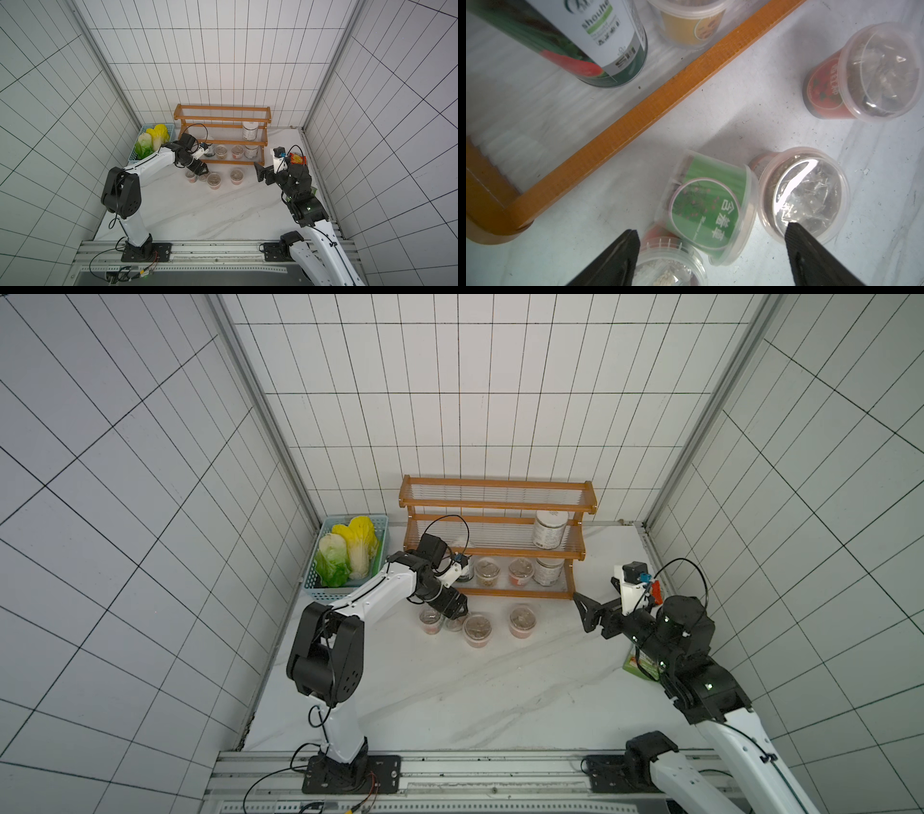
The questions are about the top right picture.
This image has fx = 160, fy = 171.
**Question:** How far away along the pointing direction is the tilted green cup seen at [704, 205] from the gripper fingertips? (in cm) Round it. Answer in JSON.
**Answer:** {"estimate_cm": 2}

